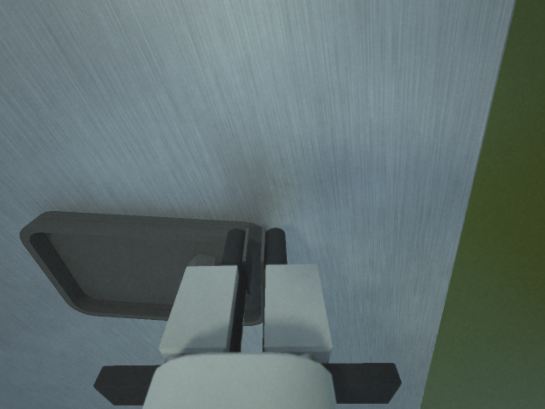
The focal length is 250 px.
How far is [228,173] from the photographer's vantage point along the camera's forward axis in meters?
0.130

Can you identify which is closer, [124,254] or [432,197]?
[432,197]

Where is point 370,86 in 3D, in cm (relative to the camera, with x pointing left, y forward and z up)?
(-4.0, 10.4, 4.8)

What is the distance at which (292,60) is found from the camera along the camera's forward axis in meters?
0.099

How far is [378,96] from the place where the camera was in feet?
0.346

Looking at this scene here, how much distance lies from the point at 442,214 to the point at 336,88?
92 mm

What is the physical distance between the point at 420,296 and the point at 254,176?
14.8 cm

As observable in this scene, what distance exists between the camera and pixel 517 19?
639 mm

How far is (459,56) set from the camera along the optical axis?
0.316 feet

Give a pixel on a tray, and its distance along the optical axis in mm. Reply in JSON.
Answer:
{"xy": [132, 262], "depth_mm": 169}

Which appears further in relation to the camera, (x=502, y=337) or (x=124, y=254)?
(x=502, y=337)

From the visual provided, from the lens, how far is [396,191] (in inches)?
5.18

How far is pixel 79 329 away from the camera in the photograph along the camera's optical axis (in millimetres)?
231

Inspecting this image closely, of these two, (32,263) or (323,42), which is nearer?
(323,42)

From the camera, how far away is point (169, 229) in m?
0.140

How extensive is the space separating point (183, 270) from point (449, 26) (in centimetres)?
18.3

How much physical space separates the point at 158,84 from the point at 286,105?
0.055m

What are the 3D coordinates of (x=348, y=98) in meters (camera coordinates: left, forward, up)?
(-0.032, 0.106, 0.045)
